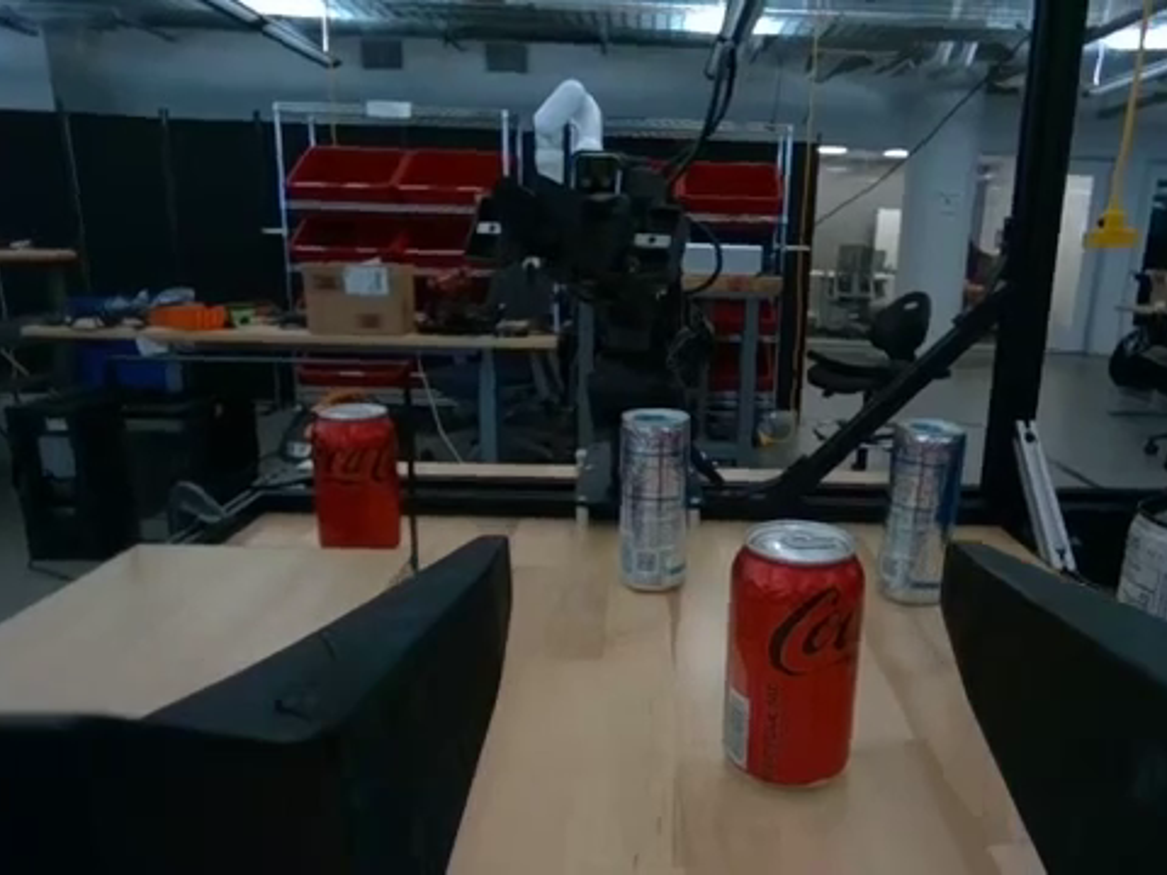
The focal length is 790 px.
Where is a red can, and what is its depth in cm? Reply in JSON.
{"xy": [798, 579], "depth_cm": 35.9}
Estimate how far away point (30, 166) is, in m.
3.88
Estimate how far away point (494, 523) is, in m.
0.75
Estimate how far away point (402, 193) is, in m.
3.71
